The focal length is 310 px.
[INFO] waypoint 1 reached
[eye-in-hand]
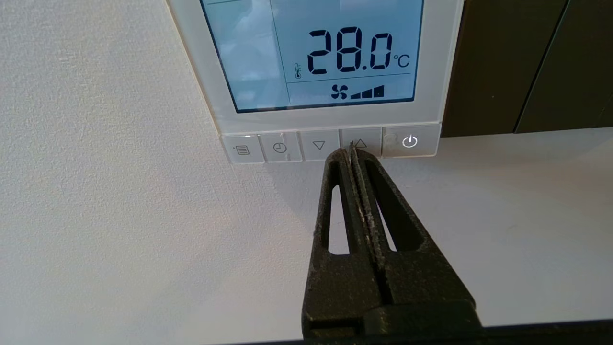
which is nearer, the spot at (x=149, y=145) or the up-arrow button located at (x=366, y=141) The up-arrow button located at (x=366, y=141).
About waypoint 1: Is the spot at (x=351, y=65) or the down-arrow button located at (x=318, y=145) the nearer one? The spot at (x=351, y=65).
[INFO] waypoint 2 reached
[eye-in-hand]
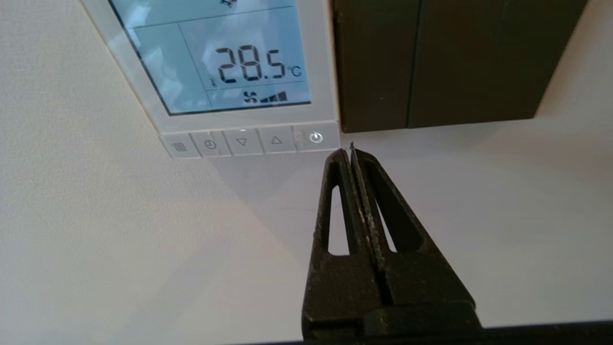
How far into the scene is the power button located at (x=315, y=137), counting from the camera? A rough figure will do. 133 mm.
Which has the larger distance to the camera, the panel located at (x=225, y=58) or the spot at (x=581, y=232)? The spot at (x=581, y=232).
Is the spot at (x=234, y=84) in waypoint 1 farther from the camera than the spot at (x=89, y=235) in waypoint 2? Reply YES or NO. NO.
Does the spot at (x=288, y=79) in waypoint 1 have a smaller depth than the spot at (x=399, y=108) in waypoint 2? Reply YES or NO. YES.
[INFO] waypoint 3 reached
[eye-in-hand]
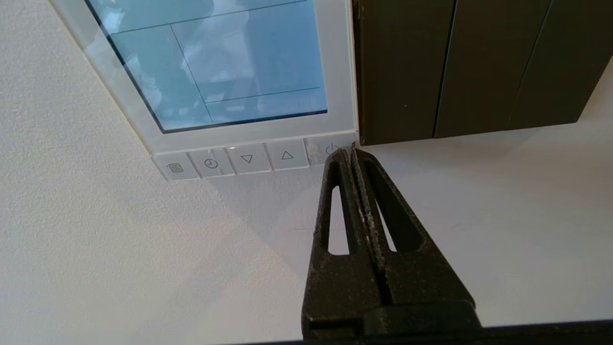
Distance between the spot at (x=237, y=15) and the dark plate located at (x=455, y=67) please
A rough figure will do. 70 mm.
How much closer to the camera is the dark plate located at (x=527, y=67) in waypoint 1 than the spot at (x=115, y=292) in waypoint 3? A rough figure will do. 129 mm.
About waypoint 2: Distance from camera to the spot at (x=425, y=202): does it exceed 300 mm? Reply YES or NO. NO.
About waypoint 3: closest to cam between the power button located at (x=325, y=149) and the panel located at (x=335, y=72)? The panel.
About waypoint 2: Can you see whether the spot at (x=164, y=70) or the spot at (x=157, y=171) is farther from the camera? The spot at (x=157, y=171).
